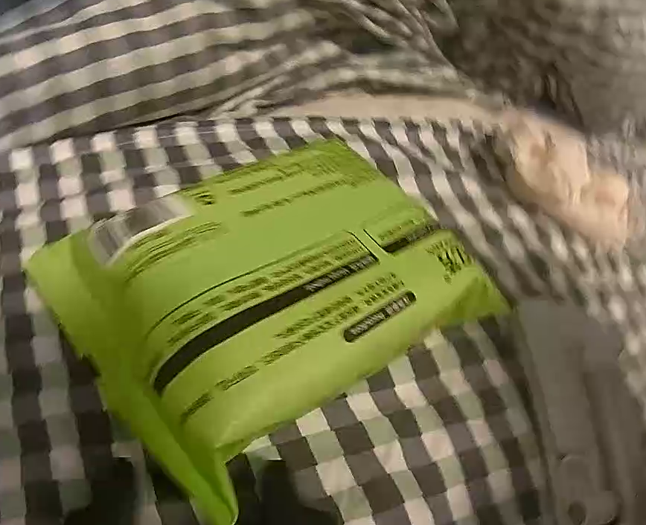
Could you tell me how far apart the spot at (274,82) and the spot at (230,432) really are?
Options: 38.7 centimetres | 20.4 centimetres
20.4 centimetres

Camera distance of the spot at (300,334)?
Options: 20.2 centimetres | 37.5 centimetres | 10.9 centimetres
10.9 centimetres

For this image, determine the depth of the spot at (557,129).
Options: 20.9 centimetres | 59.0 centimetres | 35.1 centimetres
35.1 centimetres

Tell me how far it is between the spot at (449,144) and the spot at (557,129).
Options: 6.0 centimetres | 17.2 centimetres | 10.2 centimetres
17.2 centimetres

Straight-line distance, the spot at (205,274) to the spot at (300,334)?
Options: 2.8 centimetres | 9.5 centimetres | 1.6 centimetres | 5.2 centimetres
2.8 centimetres

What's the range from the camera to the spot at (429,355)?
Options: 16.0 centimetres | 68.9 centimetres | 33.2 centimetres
16.0 centimetres

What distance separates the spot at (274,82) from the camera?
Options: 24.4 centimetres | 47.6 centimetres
24.4 centimetres

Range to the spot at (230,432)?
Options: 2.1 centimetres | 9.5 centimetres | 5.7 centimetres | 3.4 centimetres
9.5 centimetres

